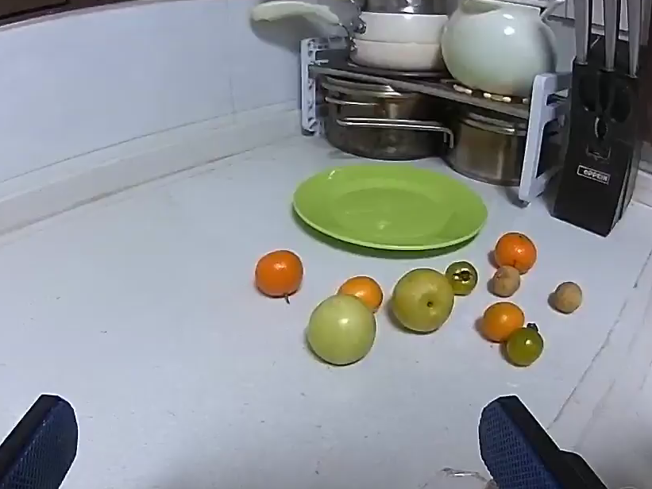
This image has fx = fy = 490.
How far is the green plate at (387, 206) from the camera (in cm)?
56.1
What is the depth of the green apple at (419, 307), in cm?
36.9
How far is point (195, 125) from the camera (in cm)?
69.6
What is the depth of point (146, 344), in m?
0.373
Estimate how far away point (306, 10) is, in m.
0.653
